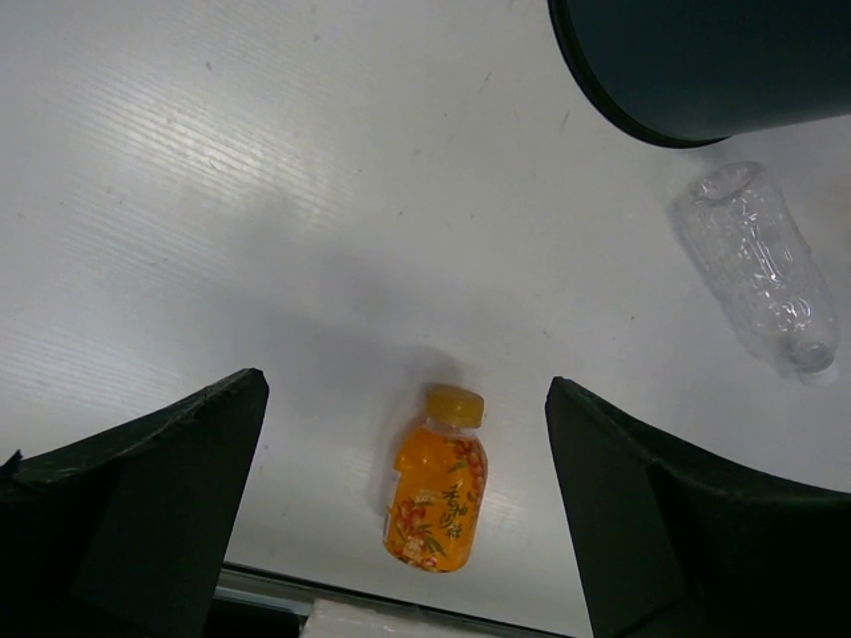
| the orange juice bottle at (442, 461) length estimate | 12.0 cm |
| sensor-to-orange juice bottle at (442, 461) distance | 33.8 cm |
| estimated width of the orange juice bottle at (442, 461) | 5.9 cm |
